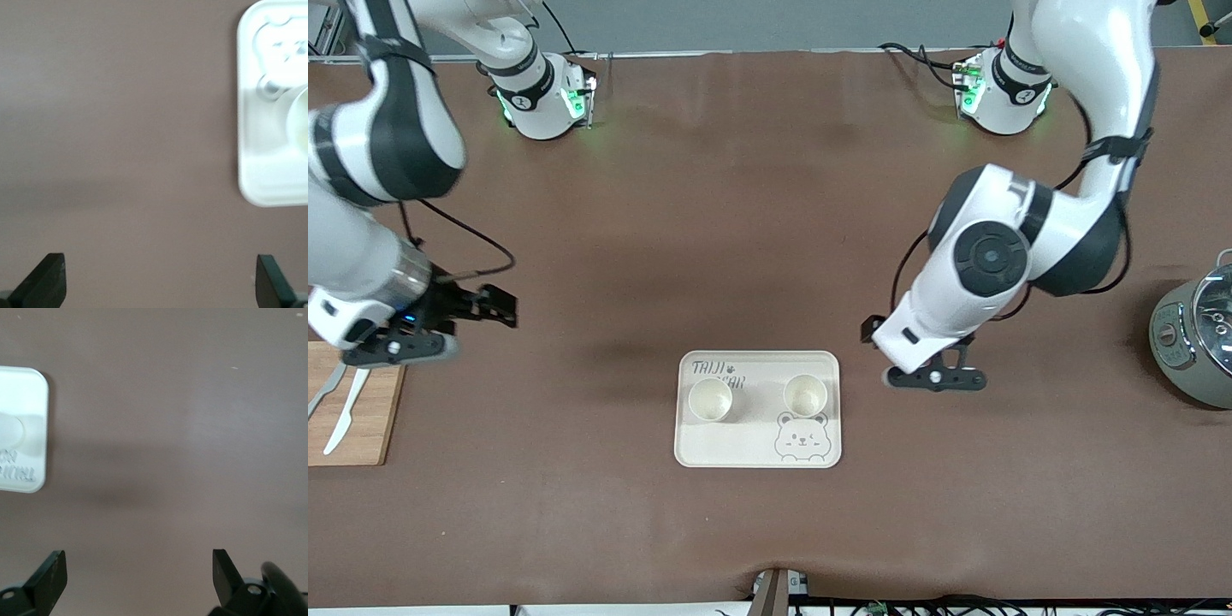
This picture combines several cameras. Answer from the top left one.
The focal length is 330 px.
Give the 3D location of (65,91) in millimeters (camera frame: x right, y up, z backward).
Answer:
(-96, 68, -363)

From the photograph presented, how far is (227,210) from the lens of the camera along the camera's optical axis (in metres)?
0.377

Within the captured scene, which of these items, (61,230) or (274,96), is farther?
(61,230)

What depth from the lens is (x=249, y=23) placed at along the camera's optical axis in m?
0.330

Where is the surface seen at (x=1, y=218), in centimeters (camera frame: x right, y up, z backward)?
(-17.8, -7.5, -39.8)

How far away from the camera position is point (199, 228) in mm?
383

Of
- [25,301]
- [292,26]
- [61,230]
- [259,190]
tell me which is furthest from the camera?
[61,230]

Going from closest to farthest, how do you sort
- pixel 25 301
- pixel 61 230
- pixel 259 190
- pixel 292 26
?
1. pixel 25 301
2. pixel 292 26
3. pixel 259 190
4. pixel 61 230

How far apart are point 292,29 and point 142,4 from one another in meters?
0.161

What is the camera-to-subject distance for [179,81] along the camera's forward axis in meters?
0.352

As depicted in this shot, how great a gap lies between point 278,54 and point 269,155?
0.111 metres

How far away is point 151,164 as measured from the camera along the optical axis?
37.2 cm

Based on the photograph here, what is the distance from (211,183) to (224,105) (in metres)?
0.090

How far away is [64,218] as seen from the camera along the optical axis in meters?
0.393

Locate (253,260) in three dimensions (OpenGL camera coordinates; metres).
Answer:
(0.122, -0.130, -0.387)

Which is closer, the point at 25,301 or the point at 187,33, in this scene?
the point at 25,301

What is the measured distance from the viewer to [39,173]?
38.4 centimetres

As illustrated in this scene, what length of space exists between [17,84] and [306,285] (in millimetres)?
415

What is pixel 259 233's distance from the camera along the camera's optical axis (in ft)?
1.245

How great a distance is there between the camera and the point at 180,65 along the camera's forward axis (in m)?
0.348

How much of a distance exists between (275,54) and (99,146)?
218 mm

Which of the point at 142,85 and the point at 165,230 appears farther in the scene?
the point at 165,230

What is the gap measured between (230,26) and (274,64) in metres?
0.062
